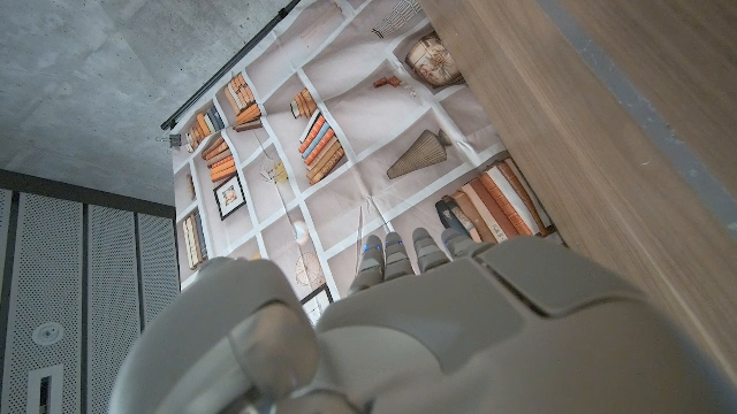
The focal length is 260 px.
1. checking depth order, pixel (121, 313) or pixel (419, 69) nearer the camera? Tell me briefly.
Pixel (419, 69), it seems.
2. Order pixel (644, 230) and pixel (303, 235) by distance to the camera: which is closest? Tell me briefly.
Pixel (644, 230), I think.
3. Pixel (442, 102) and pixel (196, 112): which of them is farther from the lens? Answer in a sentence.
It would be pixel (196, 112).
